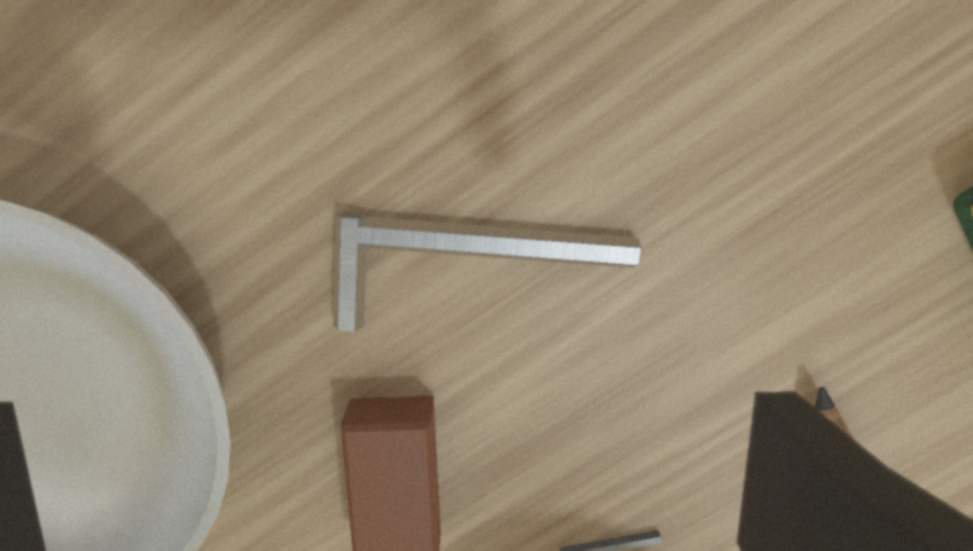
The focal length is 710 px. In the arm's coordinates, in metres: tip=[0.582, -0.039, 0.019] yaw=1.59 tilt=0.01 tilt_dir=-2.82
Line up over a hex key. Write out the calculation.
Hex key: at (456, 242)
Going straight down, the gripper lands at: (432, 262)
Offset right in the image: about 0.006 m
Offset up in the image: about 0.007 m
Image right, in the arm's axes = (cos(yaw), sin(yaw)) = (cos(1.59), sin(1.59)) = (-0.019, 1.000)
Image up, in the arm's axes = (-sin(yaw), cos(yaw)) = (-1.000, -0.019)
Move = offset right * image right + offset up * image up = 0.006 * (-0.019, 1.000) + 0.007 * (-1.000, -0.019) = (-0.007, 0.006) m
Target = tip + move = (0.582, -0.039) + (-0.007, 0.006) = (0.575, -0.033) m
Distance to move = sqrt((-0.007)^2 + 0.006^2) = 0.009 m
Lined up before the move (within 0.02 m)? 0.009 < 0.02, so yes
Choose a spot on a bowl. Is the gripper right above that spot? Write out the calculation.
Bowl: at (107, 393)
Going straight down, the gripper lands at: (432, 262)
Offset right in the image: about -0.090 m
Offset up in the image: about -0.035 m
Image right, in the arm's axes = (cos(yaw), sin(yaw)) = (cos(1.59), sin(1.59)) = (-0.019, 1.000)
Image up, in the arm's axes = (-sin(yaw), cos(yaw)) = (-1.000, -0.019)
Move = offset right * image right + offset up * image up = -0.090 * (-0.019, 1.000) + (-0.035) * (-1.000, -0.019) = (0.037, -0.089) m
Target = tip + move = (0.582, -0.039) + (0.037, -0.089) = (0.619, -0.128) m
Distance to move = sqrt(0.037^2 + (-0.089)^2) = 0.096 m
Lined up (within 0.02 m)? 0.096 >= 0.02, so no
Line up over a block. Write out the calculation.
Block: at (391, 473)
Going straight down, the gripper lands at: (432, 262)
Offset right in the image: about -0.011 m
Offset up in the image: about -0.053 m
Image right, in the arm's axes = (cos(yaw), sin(yaw)) = (cos(1.59), sin(1.59)) = (-0.019, 1.000)
Image up, in the arm's axes = (-sin(yaw), cos(yaw)) = (-1.000, -0.019)
Move = offset right * image right + offset up * image up = -0.011 * (-0.019, 1.000) + (-0.053) * (-1.000, -0.019) = (0.053, -0.010) m
Target = tip + move = (0.582, -0.039) + (0.053, -0.010) = (0.635, -0.049) m
Distance to move = sqrt(0.053^2 + (-0.010)^2) = 0.054 m
Lined up before the move (within 0.02 m)? 0.054 >= 0.02, so no
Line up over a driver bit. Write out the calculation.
Driver bit: at (617, 542)
Going straight down, the gripper lands at: (432, 262)
Offset right in the image: about 0.053 m
Offset up in the image: about -0.087 m
Image right, in the arm's axes = (cos(yaw), sin(yaw)) = (cos(1.59), sin(1.59)) = (-0.019, 1.000)
Image up, in the arm's axes = (-sin(yaw), cos(yaw)) = (-1.000, -0.019)
Move = offset right * image right + offset up * image up = 0.053 * (-0.019, 1.000) + (-0.087) * (-1.000, -0.019) = (0.086, 0.055) m
Target = tip + move = (0.582, -0.039) + (0.086, 0.055) = (0.668, 0.016) m
Distance to move = sqrt(0.086^2 + 0.055^2) = 0.102 m
Lined up before the move (within 0.02 m)? 0.102 >= 0.02, so no
